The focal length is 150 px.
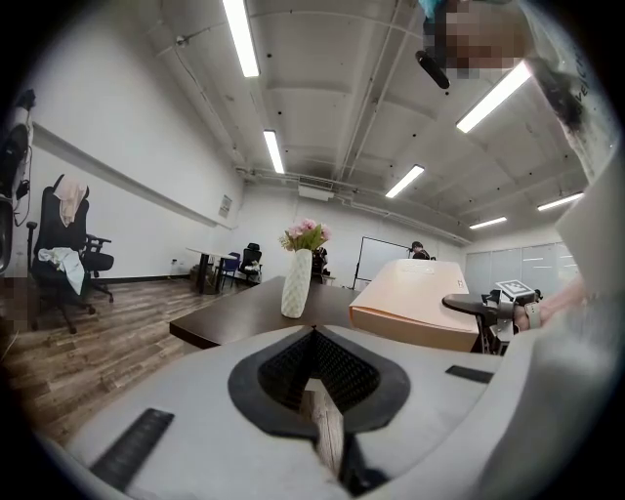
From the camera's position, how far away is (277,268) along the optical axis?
4.172 metres

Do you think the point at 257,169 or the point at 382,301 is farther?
the point at 257,169

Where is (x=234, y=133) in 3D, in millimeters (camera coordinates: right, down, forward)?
(-1707, -2514, 2446)

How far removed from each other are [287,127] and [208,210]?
258.7 cm

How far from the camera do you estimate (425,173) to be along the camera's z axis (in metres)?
3.093

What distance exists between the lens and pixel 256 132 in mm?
2566

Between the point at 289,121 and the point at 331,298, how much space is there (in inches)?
128.66

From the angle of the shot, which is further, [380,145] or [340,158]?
[340,158]

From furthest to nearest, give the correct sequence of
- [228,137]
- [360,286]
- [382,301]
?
[360,286] > [228,137] > [382,301]

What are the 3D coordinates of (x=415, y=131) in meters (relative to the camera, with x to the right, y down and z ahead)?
(1.946, -2.304, 2.055)

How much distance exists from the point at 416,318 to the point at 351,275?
415.7 centimetres

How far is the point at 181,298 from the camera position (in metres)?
1.799

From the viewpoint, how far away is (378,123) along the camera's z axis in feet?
7.059

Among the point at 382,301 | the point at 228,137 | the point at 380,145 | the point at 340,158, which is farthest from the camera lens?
the point at 340,158

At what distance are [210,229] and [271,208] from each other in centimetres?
187.2

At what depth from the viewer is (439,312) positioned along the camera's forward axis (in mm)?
202

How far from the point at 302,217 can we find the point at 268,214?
1053 mm

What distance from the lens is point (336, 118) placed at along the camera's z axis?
7.221 ft

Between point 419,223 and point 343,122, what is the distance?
3.547 meters

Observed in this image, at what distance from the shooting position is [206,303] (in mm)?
1989

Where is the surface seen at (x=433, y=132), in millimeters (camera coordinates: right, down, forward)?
(2263, -2263, 1904)

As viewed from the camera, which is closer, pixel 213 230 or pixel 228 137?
pixel 228 137

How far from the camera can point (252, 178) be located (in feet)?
13.290
